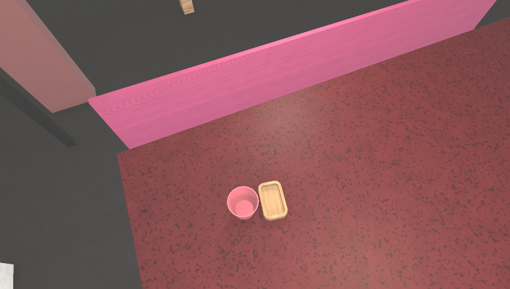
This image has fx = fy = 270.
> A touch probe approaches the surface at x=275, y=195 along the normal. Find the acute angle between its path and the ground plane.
90°
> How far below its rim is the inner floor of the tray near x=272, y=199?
1.5 centimeters
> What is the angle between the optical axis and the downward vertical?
29°
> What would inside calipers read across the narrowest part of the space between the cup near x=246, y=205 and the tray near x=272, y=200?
1.8 centimeters
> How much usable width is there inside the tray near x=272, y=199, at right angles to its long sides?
5.7 centimeters
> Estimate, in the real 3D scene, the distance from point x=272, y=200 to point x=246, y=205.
8.4 centimeters
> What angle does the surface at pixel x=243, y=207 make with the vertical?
90°
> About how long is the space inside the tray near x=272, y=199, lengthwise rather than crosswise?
9.9 centimeters
